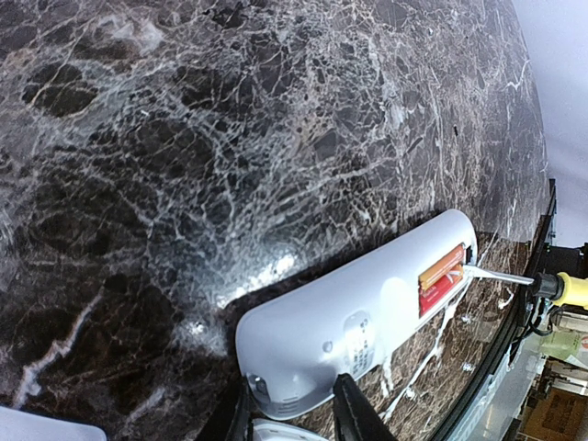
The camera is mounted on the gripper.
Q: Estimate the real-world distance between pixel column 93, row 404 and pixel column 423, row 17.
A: 23.7cm
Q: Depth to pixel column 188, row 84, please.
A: 8.1cm
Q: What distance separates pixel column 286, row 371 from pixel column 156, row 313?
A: 4.1cm
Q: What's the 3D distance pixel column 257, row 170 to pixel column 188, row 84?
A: 3.4cm
